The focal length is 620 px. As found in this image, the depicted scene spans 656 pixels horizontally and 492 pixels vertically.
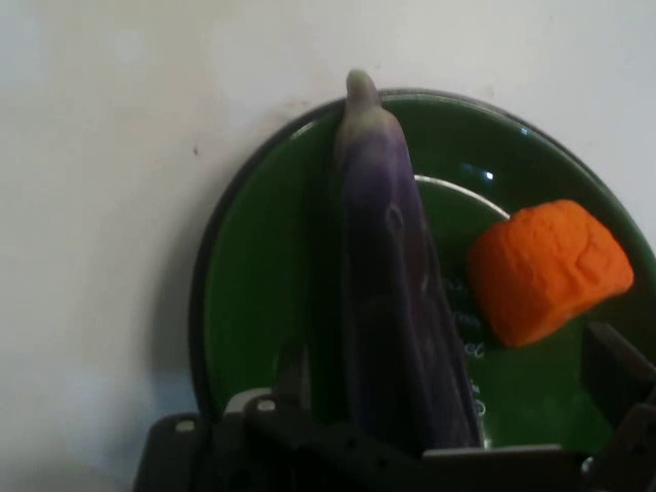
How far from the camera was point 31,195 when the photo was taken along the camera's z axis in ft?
0.81

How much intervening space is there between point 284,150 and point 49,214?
0.322 ft

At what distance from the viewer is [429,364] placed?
0.735 feet

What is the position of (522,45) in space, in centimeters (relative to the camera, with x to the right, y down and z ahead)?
(11.8, -12.2, 38.2)

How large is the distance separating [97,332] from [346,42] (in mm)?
198

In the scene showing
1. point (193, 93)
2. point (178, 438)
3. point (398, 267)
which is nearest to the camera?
point (178, 438)

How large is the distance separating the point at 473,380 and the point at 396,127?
0.12m

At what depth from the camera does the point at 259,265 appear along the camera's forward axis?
0.858ft

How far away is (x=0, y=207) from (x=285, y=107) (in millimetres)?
134

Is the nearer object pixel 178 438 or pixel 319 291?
pixel 178 438

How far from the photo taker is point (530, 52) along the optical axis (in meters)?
0.38

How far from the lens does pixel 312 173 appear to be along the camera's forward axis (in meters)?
0.28

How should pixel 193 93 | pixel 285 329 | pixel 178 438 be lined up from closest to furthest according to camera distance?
pixel 178 438
pixel 285 329
pixel 193 93

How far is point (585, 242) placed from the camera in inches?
10.38

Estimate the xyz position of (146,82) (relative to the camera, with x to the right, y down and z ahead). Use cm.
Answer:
(-8.3, -7.4, 28.3)

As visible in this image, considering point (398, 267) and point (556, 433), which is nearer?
point (398, 267)

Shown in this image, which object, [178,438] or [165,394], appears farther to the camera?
[165,394]

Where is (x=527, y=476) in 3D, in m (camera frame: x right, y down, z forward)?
(0.033, 0.039, 0.105)

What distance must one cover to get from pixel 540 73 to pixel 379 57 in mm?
109

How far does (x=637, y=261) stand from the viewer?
31.2 centimetres

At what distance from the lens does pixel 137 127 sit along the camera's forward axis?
0.897ft

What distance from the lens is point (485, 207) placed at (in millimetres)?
321

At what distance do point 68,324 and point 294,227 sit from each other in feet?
0.33
